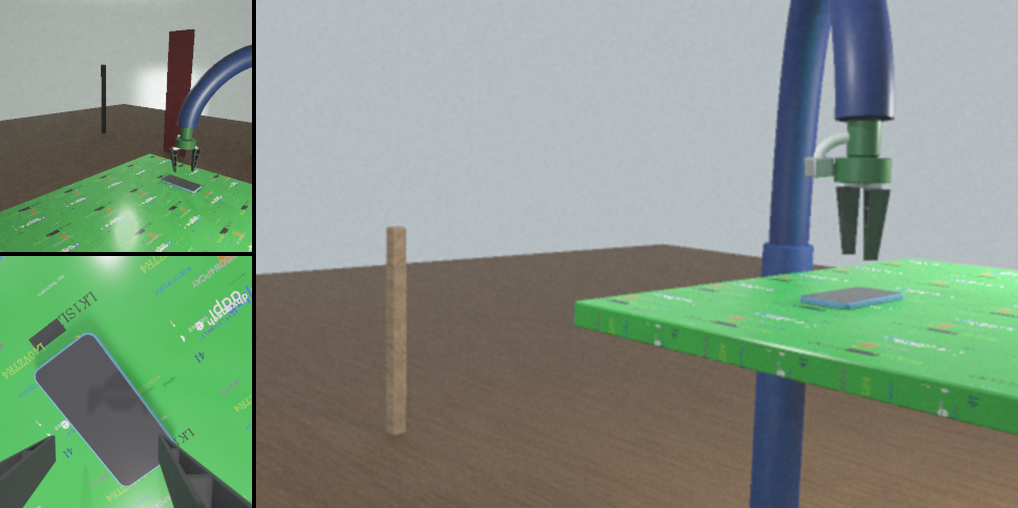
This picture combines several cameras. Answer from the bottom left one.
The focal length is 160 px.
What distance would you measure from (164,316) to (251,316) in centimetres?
8.2

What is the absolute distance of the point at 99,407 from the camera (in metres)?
0.145

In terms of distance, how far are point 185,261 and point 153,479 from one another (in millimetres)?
211

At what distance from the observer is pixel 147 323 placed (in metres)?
0.144

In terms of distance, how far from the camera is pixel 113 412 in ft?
0.475

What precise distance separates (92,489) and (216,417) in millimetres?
146

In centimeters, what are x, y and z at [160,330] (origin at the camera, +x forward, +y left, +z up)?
(14.4, -3.3, 4.8)

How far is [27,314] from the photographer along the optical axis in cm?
14.5

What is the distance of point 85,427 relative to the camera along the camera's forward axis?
0.147 metres

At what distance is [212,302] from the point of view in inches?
5.55

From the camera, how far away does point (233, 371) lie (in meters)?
0.147

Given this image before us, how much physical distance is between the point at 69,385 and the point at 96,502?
125 mm

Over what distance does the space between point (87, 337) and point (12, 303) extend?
75mm

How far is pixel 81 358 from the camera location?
0.140m

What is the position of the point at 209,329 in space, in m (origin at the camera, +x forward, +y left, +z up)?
(0.144, -0.079, 0.049)

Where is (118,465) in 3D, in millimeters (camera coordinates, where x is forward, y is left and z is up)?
(150, 8, -80)

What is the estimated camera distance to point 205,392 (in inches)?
5.91
